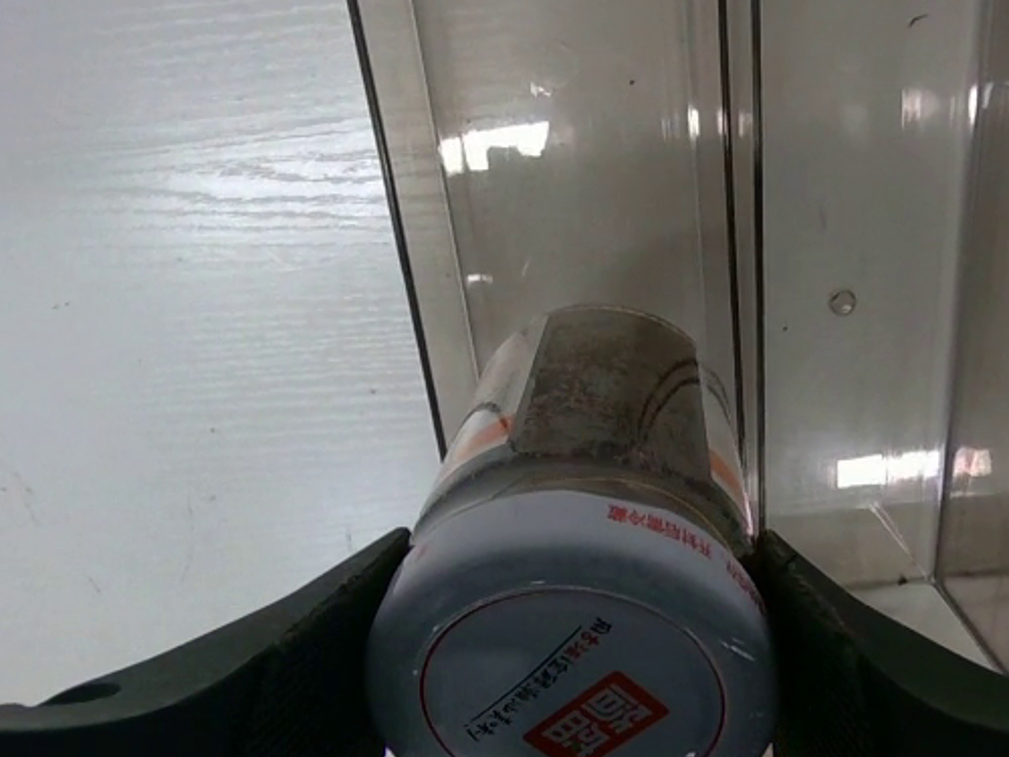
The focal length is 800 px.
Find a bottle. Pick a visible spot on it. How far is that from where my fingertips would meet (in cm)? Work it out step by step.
Where the fingertips would meet: pixel (581, 540), depth ≈ 14.9 cm
Bottle: pixel (570, 671), depth ≈ 11.0 cm
Ahead = object depth − fingertip depth = 11.0 − 14.9 = -3.9 cm
Right of the fingertips ≈ 0.0 cm
Down from the fingertips ≈ 1.4 cm
Total distance = √(ahead² + right² + down²) = √((-3.9)² + 0.0² + 1.4²) = 4.1 cm
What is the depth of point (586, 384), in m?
0.142
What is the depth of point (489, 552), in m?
0.104
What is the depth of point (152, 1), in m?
0.210
